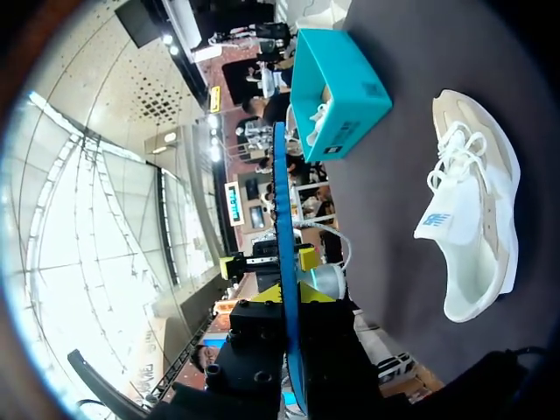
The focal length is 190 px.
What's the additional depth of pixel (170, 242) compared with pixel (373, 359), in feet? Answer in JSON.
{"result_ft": 15.3}
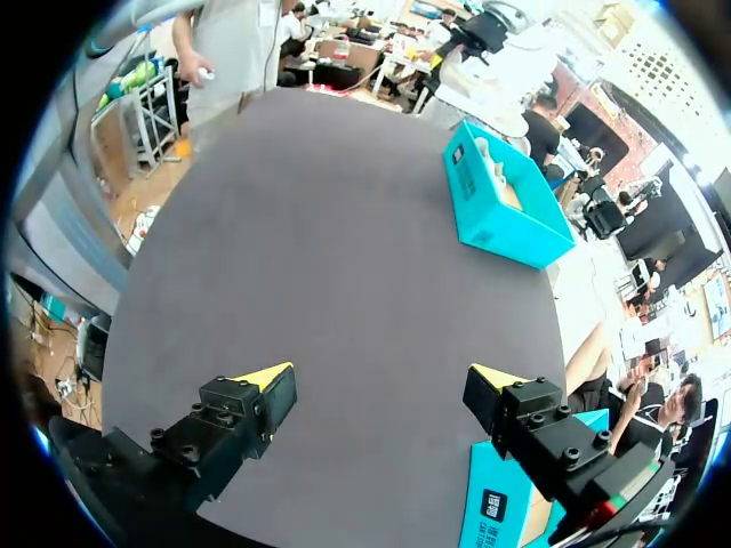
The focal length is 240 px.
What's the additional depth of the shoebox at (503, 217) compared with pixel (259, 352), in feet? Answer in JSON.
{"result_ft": 0.4}
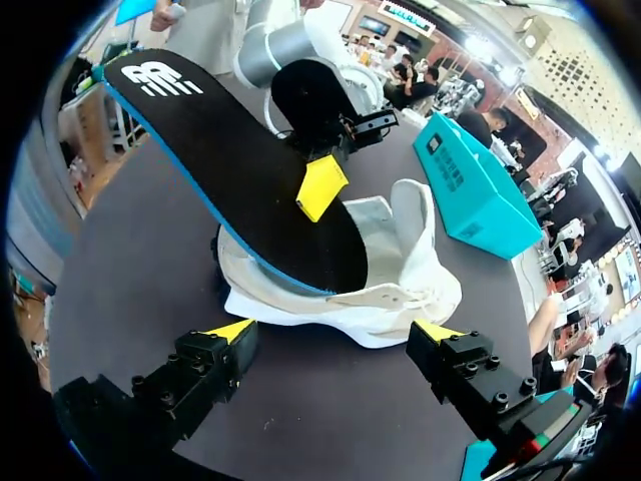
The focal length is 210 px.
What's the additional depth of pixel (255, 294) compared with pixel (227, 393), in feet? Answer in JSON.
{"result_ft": 0.3}
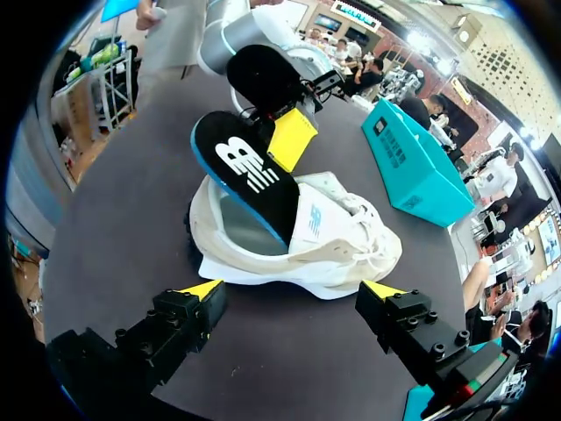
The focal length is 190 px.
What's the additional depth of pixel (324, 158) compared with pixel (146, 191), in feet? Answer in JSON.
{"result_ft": 0.6}
